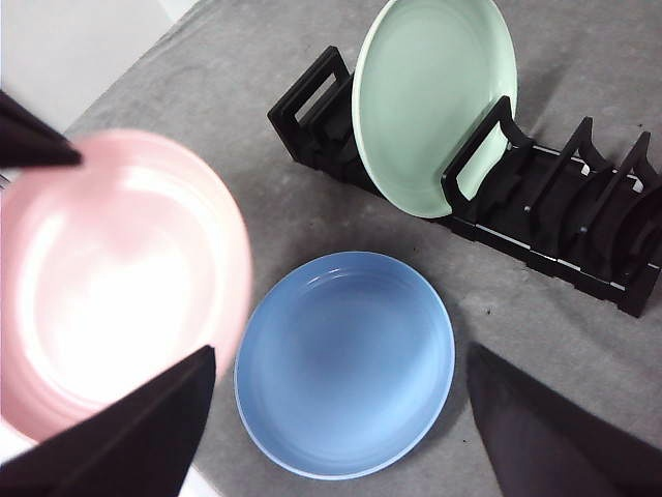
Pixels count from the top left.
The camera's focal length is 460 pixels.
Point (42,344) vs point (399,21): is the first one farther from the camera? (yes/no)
No
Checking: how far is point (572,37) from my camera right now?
0.535 m
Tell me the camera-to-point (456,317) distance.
0.411 m
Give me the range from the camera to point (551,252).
0.386 m
